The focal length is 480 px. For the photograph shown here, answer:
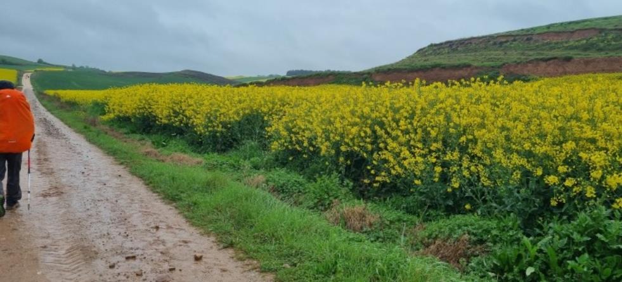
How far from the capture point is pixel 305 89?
16.6 metres

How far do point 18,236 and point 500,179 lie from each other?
551 centimetres

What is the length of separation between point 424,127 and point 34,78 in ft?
249

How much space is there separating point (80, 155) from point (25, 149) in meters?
5.77

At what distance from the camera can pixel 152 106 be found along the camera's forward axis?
1712cm

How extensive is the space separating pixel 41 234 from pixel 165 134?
10.8 m

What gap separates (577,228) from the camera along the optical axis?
4.29 meters

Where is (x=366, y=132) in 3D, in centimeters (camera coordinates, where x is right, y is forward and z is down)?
(94, 827, -14)

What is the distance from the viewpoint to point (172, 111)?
15836 mm

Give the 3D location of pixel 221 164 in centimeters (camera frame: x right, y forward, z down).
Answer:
(-194, 1046, 51)

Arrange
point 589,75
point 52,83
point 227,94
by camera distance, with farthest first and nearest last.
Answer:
point 52,83
point 589,75
point 227,94

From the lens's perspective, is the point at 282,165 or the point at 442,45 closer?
the point at 282,165

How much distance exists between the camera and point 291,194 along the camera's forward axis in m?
7.93

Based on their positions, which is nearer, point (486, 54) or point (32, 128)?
point (32, 128)

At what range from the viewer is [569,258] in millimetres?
4160

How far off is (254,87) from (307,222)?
1135 cm

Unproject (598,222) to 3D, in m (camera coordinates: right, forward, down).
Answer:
(2.51, 4.21, 0.71)

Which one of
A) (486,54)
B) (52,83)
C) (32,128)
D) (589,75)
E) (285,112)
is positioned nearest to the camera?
(32,128)

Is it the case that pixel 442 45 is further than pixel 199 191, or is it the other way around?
pixel 442 45

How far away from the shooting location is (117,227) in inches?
234

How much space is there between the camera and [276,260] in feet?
15.5

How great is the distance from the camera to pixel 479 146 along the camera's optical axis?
6.15 metres

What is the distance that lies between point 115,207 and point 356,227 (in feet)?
11.5
